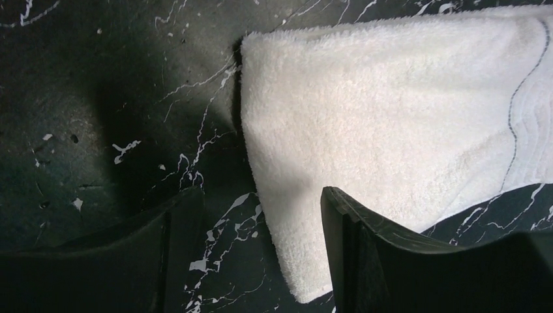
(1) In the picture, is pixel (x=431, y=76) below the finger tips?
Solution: No.
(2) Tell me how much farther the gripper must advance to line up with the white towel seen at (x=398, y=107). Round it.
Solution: Close to 6 centimeters.
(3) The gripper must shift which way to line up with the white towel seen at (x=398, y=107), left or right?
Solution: I'm going with right.
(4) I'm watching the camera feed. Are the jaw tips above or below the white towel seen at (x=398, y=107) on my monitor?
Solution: The jaw tips appear below the white towel seen at (x=398, y=107) in the picture.
